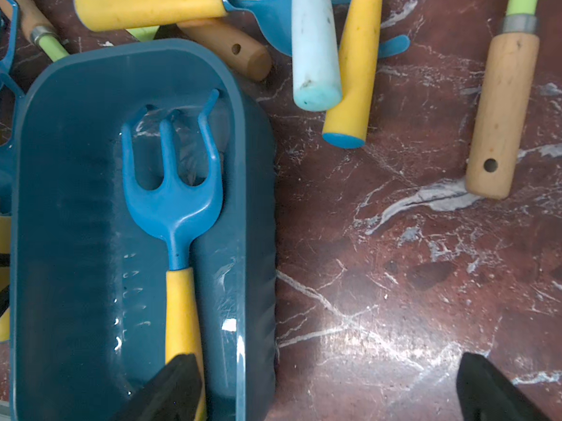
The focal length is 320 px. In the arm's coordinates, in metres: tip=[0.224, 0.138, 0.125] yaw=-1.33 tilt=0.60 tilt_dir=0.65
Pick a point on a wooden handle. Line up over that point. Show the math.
Wooden handle: at (504, 88)
Spot straight below the gripper: (375, 285)
Error right in the image ~ 0.071 m
Error up in the image ~ 0.104 m
Image right, in the arm's axes = (cos(yaw), sin(yaw)) = (cos(-1.33), sin(-1.33)) = (0.238, -0.971)
Image up, in the arm's axes = (-sin(yaw), cos(yaw)) = (0.971, 0.238)
Move = error right * image right + error up * image up = 0.071 * (0.238, -0.971) + 0.104 * (0.971, 0.238) = (0.118, -0.044) m
Goal = tip + move = (0.224, 0.138) + (0.118, -0.044) = (0.342, 0.094) m
Length of the move = sqrt(0.118**2 + (-0.044)**2) = 0.126 m
Lined up to begin with (within 0.02 m)? 0.126 >= 0.02, so no
